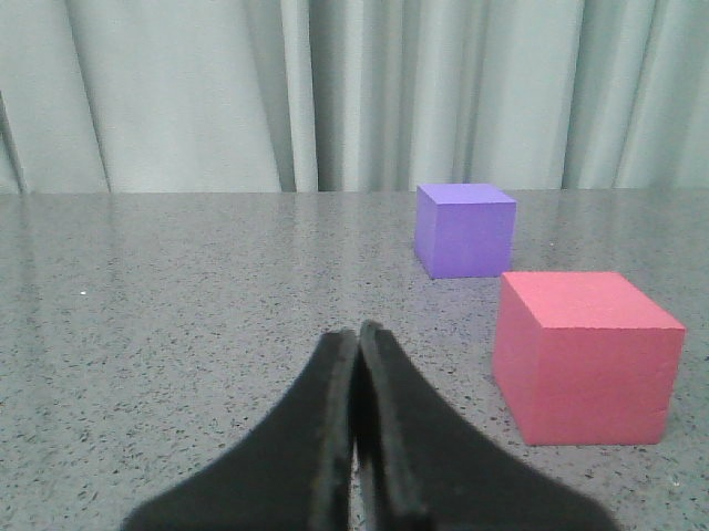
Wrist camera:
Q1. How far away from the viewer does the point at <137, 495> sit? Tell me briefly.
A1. 0.212 m, roughly.

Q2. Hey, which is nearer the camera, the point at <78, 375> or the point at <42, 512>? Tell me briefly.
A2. The point at <42, 512>, by the look of it.

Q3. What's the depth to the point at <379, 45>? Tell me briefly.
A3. Close to 0.628 m.

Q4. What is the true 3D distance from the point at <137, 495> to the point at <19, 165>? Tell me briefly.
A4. Best guess: 0.538 m.

